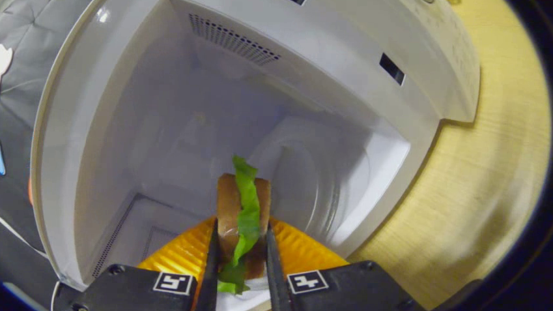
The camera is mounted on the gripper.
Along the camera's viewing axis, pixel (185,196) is 35.4 cm out.
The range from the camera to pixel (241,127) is 34.4 cm.
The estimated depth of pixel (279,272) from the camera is 8.1 cm.
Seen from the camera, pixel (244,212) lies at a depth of 11.5 cm.
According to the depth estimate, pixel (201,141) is 33.4 cm from the camera.
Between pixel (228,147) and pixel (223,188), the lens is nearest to pixel (223,188).
